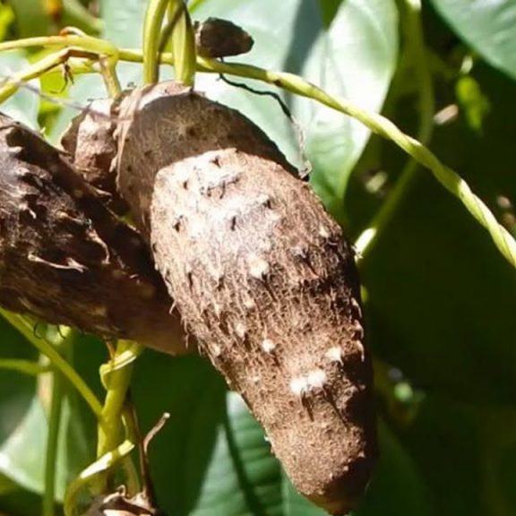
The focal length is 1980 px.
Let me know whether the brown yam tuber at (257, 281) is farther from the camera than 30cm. Yep
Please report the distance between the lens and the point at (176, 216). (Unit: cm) The point at (176, 216) lies at roughly 50.8cm from the camera.
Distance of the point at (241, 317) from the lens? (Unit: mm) From where the picture was taken, the point at (241, 317) is about 491mm away.
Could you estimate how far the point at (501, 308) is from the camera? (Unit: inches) In camera coordinates, the point at (501, 308) has a depth of 30.7in.
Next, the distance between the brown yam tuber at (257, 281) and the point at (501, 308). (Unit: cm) Measured in 3D, the distance from the brown yam tuber at (257, 281) to the point at (501, 308) is 31.9cm.
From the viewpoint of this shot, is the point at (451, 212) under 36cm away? Nope
